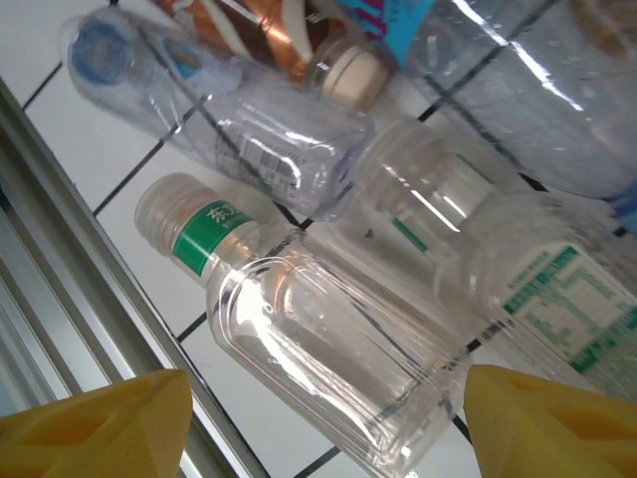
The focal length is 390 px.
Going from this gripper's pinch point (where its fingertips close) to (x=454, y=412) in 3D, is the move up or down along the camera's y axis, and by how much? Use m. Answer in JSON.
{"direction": "down", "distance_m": 0.046}

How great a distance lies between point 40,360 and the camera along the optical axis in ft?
0.84

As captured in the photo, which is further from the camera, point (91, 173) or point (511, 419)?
point (91, 173)

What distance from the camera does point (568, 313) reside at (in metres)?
0.12

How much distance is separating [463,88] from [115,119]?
8.20 inches

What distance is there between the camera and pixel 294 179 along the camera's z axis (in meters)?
0.19

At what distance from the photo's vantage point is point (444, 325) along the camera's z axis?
189 mm

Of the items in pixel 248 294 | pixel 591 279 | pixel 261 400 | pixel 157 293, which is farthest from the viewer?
pixel 157 293

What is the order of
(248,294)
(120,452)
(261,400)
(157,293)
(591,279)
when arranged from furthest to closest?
1. (157,293)
2. (261,400)
3. (248,294)
4. (591,279)
5. (120,452)

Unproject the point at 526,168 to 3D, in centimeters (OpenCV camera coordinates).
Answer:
(9.7, -3.5, 18.3)

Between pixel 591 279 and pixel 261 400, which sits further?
pixel 261 400

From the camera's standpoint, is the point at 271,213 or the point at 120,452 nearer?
the point at 120,452

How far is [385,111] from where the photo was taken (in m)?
0.20

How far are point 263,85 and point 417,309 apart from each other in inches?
5.58

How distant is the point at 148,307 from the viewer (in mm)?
233

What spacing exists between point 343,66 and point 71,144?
0.632ft

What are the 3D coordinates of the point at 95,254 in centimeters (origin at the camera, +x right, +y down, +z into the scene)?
(-14.1, 0.7, 24.6)

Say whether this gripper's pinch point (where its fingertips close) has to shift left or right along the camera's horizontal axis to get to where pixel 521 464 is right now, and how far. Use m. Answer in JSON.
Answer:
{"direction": "right", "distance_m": 0.034}

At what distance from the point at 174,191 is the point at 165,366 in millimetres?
107

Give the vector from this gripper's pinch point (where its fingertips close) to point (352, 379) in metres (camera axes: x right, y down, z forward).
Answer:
(0.015, 0.032, 0.096)

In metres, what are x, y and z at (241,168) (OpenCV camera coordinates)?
(-0.043, -0.042, 0.222)

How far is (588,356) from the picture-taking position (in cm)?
12.2

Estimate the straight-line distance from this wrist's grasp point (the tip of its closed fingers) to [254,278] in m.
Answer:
0.09

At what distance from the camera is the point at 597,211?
0.17 meters

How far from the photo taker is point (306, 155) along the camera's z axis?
18.8cm

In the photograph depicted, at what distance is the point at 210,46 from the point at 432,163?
5.48 inches
